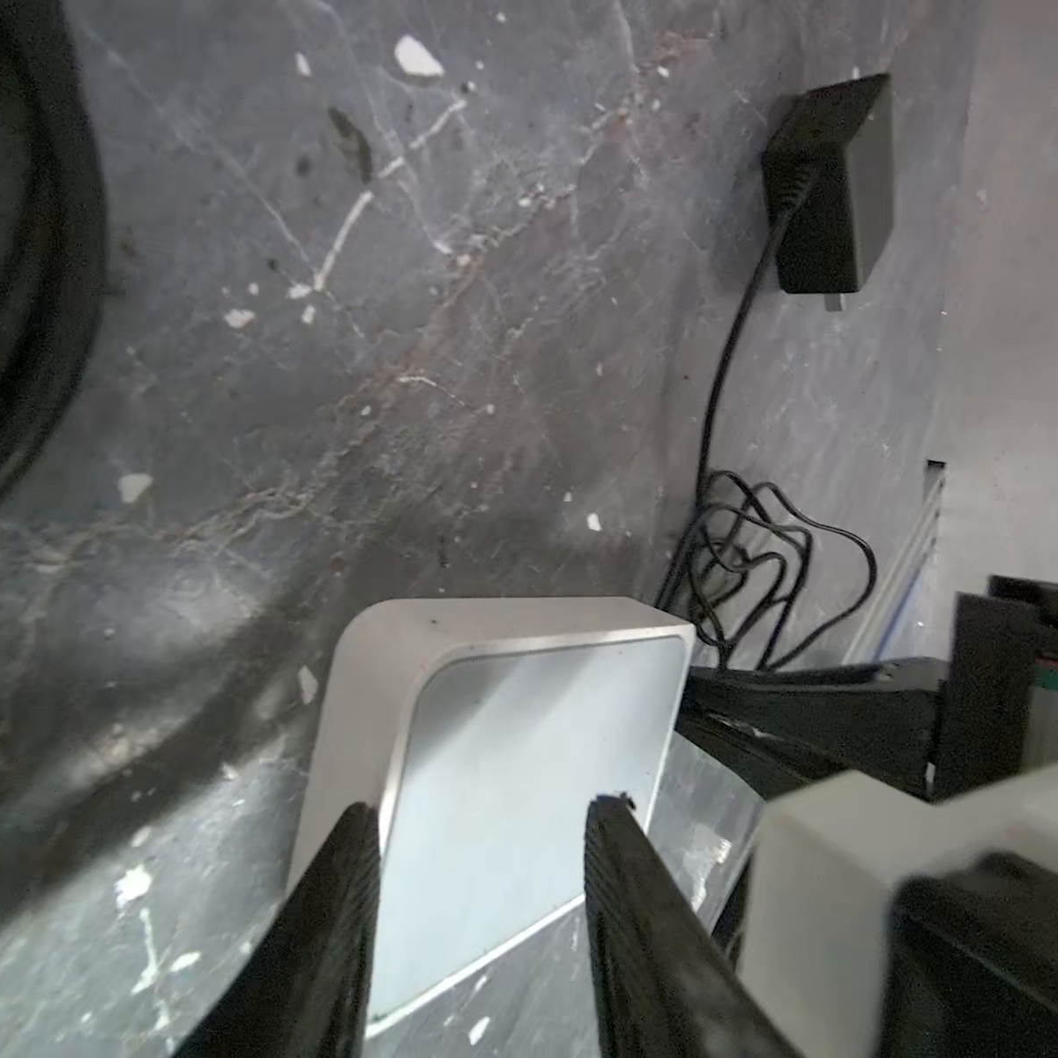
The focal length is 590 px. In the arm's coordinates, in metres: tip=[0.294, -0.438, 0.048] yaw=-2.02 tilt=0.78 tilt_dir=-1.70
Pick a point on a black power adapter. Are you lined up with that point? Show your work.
Black power adapter: pixel (830, 183)
Where the gripper would land if lowered straight down: (427, 801)
Offset right in the picture: about 0.150 m
Offset up in the picture: about 0.115 m
Picture right, in the arm's axes = (cos(yaw), sin(yaw)) = (cos(-2.02), sin(-2.02)) = (-0.434, -0.901)
Picture up, in the arm's axes = (-sin(yaw), cos(yaw)) = (0.901, -0.434)
Move = offset right * picture right + offset up * picture up = 0.150 * (-0.434, -0.901) + 0.115 * (0.901, -0.434) = (0.039, -0.185) m
New position = tip + move = (0.294, -0.438) + (0.039, -0.185) = (0.333, -0.623) m
Distance to move = sqrt(0.039^2 + (-0.185)^2) = 0.189 m
Lined up (within 0.02 m)? 0.189 >= 0.02, so no
